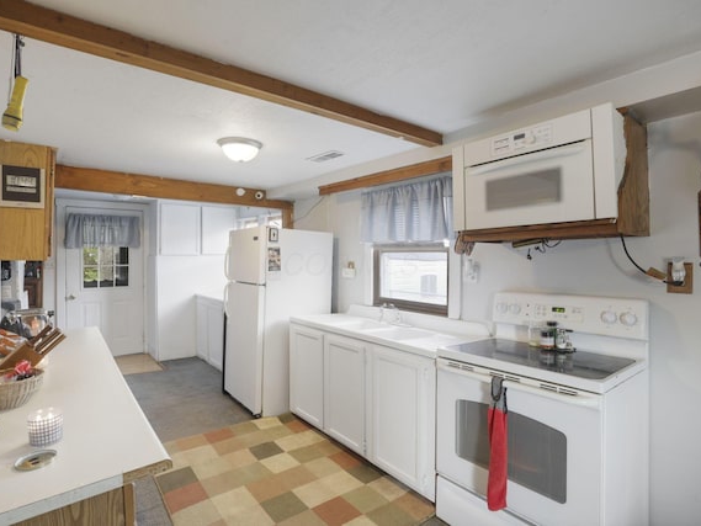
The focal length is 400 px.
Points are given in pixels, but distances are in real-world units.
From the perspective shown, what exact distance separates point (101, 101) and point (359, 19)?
1428 millimetres

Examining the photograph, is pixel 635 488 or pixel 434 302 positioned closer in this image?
pixel 635 488

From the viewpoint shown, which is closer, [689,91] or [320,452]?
[689,91]

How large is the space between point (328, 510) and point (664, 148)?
2413mm

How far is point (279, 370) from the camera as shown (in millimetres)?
3449

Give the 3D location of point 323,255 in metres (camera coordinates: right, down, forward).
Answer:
(-0.25, -0.07, 3.68)

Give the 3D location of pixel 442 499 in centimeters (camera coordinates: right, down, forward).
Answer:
(47, 122, 206)

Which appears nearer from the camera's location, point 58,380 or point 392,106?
point 58,380

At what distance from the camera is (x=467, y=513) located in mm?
1948

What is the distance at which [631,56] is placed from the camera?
64.1 inches

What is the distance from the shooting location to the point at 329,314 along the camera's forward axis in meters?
3.58

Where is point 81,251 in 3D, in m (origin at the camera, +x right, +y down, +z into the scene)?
(-3.54, -0.15, 5.13)

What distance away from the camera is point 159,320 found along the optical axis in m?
5.09

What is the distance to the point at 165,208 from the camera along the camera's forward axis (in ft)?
16.5

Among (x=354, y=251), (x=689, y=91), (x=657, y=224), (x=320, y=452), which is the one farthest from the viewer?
(x=354, y=251)

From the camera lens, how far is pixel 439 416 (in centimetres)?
205

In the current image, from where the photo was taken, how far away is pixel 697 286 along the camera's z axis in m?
1.73

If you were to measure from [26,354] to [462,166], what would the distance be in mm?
2114

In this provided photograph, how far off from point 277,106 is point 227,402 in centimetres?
279

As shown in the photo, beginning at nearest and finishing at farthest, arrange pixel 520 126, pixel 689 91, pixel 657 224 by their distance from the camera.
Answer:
pixel 689 91 < pixel 657 224 < pixel 520 126

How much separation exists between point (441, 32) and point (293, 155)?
5.85 feet

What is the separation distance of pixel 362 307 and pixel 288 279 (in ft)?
2.26

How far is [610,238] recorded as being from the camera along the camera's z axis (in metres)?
1.96
